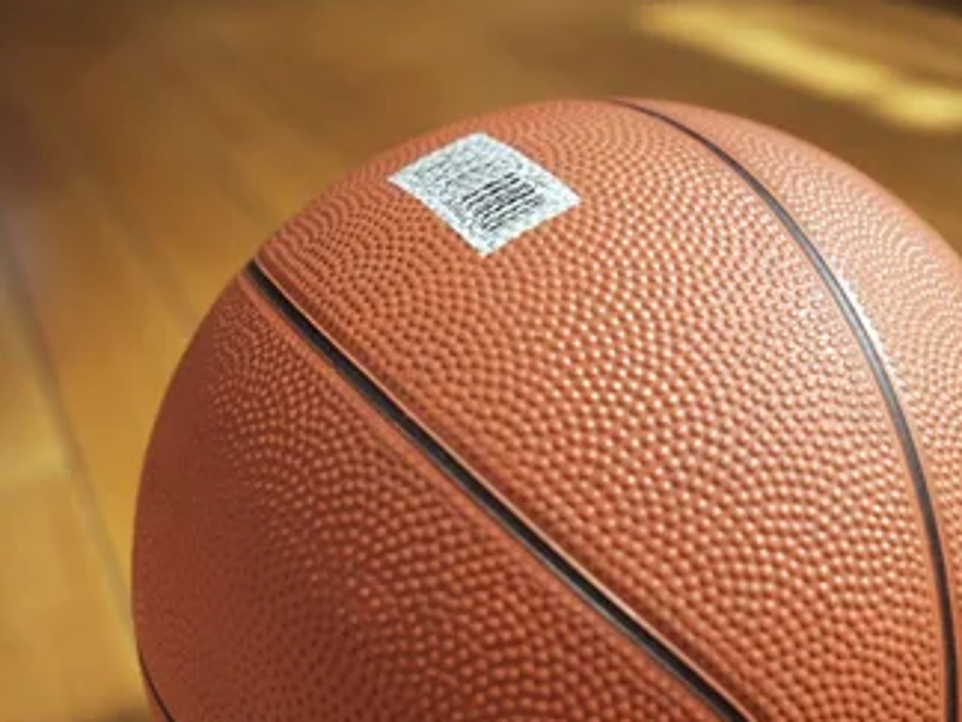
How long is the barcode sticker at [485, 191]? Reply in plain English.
Measured end to end, the barcode sticker at [485, 191] is approximately 1.9 inches.
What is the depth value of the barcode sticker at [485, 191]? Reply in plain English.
The range from the camera to the barcode sticker at [485, 191] is 19.5 inches.
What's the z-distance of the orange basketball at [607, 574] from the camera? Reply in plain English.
In this image, the depth of the orange basketball at [607, 574] is roughly 17.4 inches.
